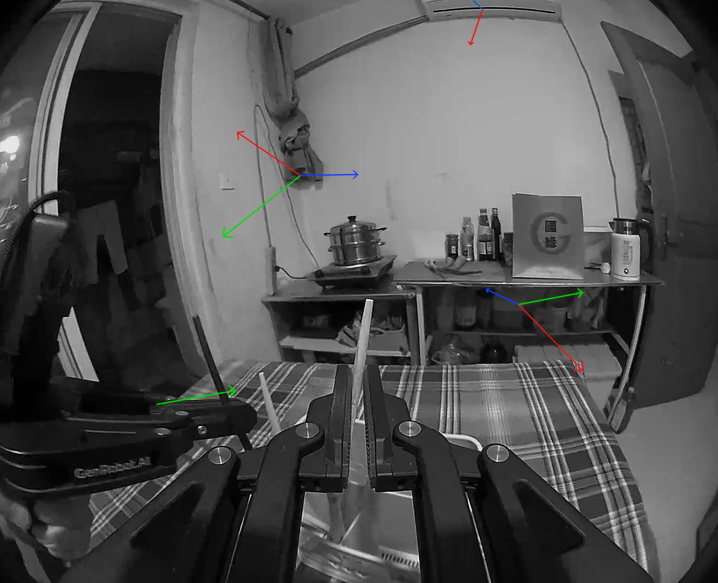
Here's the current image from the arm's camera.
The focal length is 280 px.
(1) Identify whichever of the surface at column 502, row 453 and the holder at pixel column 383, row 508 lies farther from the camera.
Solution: The holder at pixel column 383, row 508
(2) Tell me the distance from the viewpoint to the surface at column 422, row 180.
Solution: Around 1.36 meters
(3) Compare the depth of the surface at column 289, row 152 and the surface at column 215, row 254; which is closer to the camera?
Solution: The surface at column 215, row 254
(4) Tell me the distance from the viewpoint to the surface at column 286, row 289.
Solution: Around 1.38 meters
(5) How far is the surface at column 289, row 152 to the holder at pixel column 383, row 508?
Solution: Around 1.66 meters
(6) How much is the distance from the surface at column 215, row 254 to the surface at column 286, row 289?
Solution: Around 0.42 meters
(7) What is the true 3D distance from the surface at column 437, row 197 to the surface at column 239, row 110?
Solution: Around 1.10 meters
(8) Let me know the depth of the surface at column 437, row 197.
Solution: Around 1.36 meters
